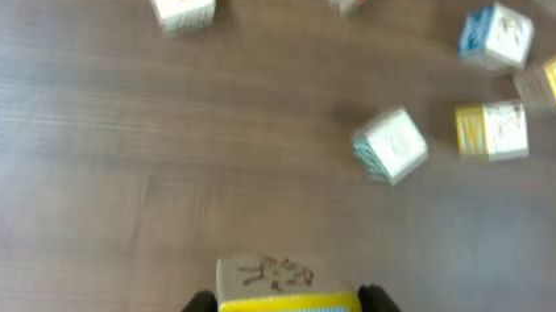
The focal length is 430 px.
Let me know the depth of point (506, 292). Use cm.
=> approximately 30.6 cm
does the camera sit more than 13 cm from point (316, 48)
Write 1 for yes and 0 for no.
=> 1
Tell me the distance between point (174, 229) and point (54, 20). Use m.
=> approximately 0.139 m
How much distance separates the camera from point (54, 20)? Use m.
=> approximately 0.247 m
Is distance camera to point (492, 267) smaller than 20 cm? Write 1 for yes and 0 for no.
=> 0
